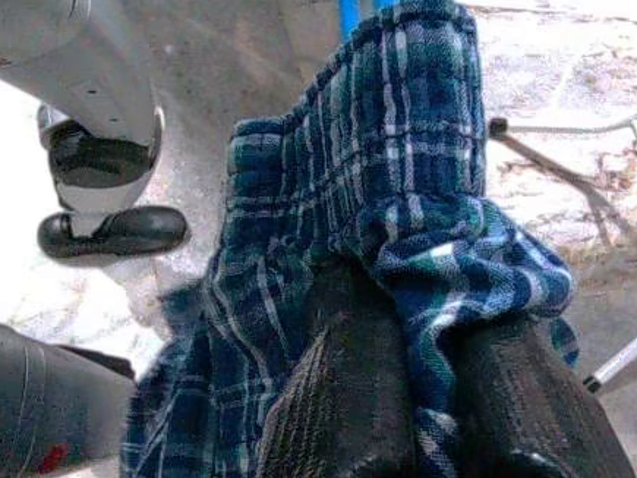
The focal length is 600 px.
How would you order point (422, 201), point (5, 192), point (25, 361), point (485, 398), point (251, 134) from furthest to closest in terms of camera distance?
point (5, 192) → point (25, 361) → point (251, 134) → point (422, 201) → point (485, 398)

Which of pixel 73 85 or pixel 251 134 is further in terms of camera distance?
pixel 73 85

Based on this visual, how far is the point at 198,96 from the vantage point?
0.948 meters

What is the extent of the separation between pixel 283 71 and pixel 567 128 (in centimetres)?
48.6

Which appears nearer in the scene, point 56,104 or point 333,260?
point 333,260

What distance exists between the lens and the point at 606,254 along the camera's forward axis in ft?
3.287

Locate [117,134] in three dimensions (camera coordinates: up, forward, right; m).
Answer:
(0.078, 0.466, -0.149)

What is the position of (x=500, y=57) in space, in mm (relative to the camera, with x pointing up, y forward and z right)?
(334, 1094, 336)

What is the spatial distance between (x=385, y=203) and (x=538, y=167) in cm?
102.4

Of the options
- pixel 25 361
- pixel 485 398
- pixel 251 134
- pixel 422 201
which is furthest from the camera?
pixel 25 361

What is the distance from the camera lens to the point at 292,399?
6.3 centimetres

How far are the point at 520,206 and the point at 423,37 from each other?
37.95 inches

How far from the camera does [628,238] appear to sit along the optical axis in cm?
102.4

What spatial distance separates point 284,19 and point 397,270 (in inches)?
40.48

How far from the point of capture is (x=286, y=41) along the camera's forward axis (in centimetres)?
101.6

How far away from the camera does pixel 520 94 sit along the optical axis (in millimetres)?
1078

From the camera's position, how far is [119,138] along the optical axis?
473 mm

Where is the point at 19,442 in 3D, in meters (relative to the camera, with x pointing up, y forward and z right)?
(-0.104, 0.315, -0.152)

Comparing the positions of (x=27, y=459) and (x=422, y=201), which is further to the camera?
(x=27, y=459)

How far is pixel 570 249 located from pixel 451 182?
3.250ft

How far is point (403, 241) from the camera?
78mm

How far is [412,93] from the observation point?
3.57 inches
